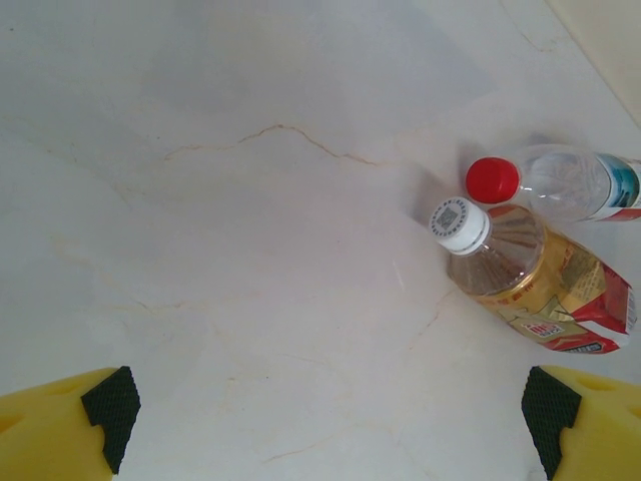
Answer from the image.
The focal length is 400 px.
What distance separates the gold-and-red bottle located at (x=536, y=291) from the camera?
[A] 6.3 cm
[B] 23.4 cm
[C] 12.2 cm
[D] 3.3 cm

[B] 23.4 cm

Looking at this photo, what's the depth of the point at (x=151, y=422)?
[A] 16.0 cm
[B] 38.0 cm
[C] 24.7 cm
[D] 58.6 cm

[A] 16.0 cm

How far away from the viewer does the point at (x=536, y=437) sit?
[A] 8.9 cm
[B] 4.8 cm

[A] 8.9 cm

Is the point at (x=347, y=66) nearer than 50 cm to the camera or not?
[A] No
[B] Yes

[B] Yes

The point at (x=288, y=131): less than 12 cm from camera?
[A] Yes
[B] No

[B] No

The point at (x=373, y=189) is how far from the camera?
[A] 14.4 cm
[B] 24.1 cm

[B] 24.1 cm

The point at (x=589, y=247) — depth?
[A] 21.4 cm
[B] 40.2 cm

[B] 40.2 cm

